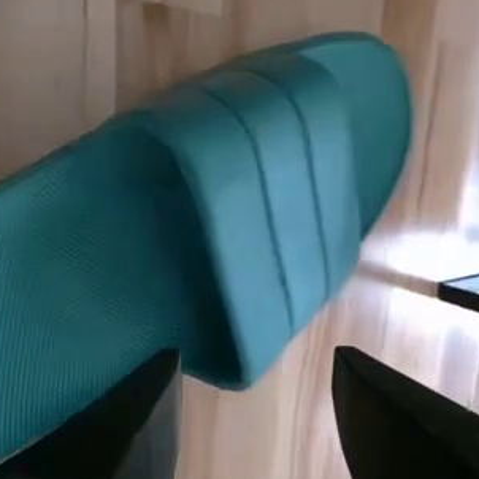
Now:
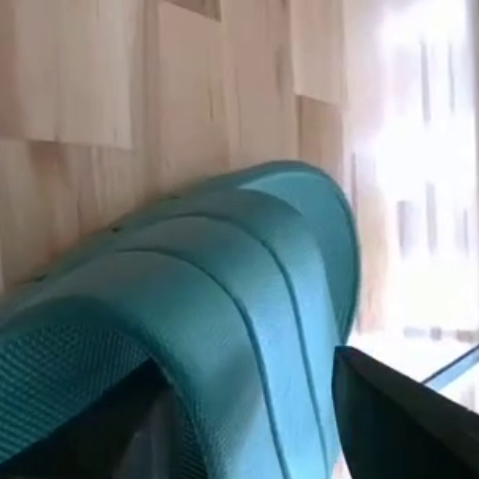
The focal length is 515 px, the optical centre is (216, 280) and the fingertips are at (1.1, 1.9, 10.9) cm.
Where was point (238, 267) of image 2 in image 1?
[260, 113]
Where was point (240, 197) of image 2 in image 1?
[288, 59]
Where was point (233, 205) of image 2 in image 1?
[277, 65]
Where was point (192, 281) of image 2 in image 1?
[218, 116]
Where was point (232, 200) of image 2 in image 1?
[279, 61]
